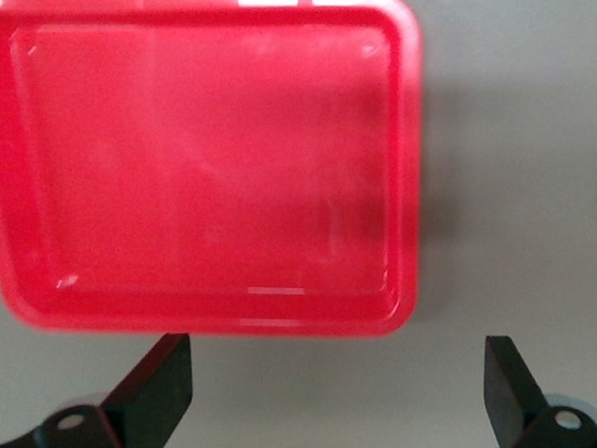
How far above or below the gripper's pointing line does the red tray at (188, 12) sit in the in-hand camera? Up by 14.6 cm.
Project the fingertip-to-red tray vector onto the approach axis: how long is it? Roughly 19.3 cm.
Identify whether the red tray is left or right of the gripper in the image. Left.
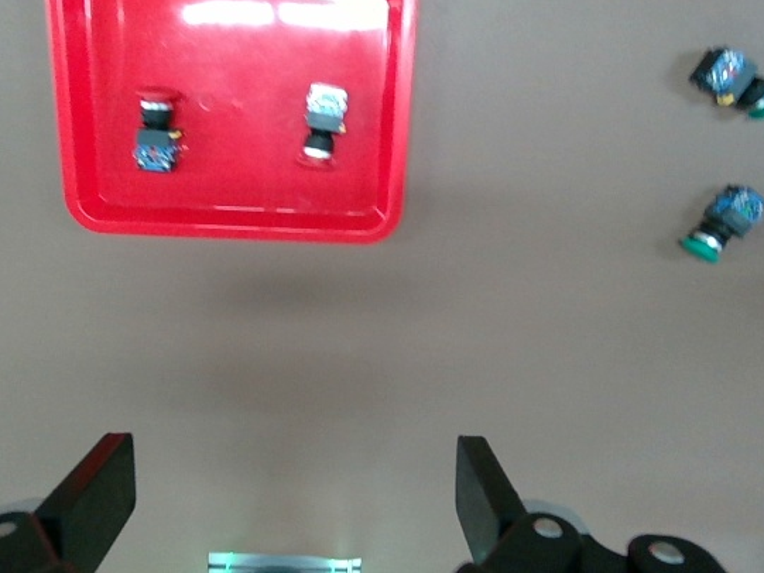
How far above or below the gripper's pointing line does the red tray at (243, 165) sit in the in-hand camera? Up by 10.3 cm.
Project the fingertip-to-red tray vector onto the approach axis: how long is it? Roughly 40.4 cm.
Identify whether the red tray is left or right of the gripper in the image. Left.
